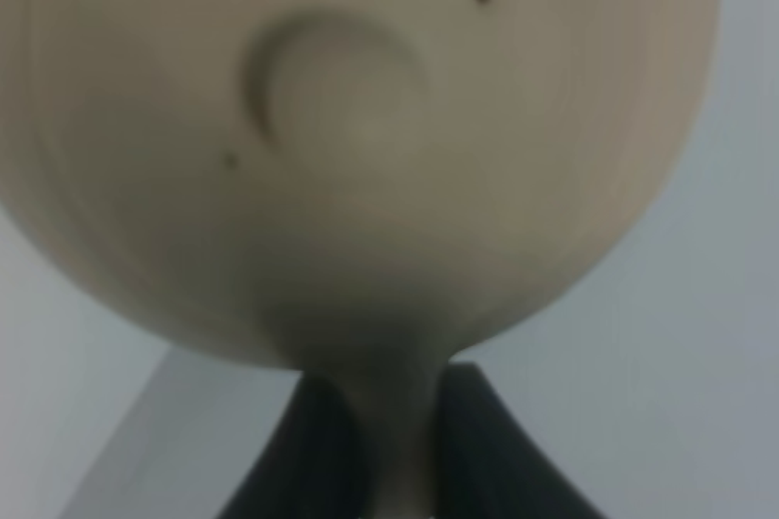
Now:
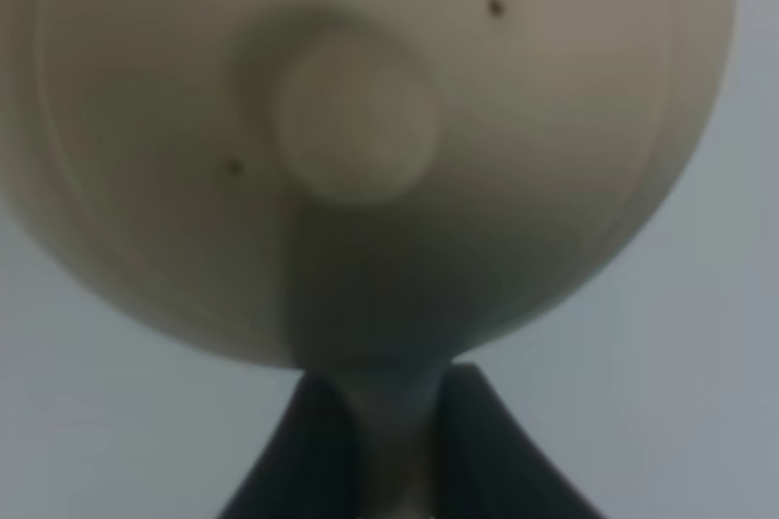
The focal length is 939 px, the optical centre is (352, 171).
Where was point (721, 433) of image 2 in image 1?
out of view
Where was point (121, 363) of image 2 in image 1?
hidden
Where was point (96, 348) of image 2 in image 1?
hidden
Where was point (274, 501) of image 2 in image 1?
on the gripper
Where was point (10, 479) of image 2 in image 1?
out of view
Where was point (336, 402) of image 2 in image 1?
on the gripper
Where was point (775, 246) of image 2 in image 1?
out of view
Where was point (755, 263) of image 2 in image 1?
out of view
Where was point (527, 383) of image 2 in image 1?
[757, 458]
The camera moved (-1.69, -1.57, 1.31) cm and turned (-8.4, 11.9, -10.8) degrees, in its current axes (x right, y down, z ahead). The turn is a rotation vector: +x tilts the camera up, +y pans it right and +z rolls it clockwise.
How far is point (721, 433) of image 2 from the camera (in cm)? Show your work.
Match in image 1: out of view, so can't triangulate
Estimated depth ≈ 44.3 cm
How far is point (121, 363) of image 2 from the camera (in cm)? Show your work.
Match in image 1: hidden, so can't triangulate
Estimated depth ≈ 40.8 cm
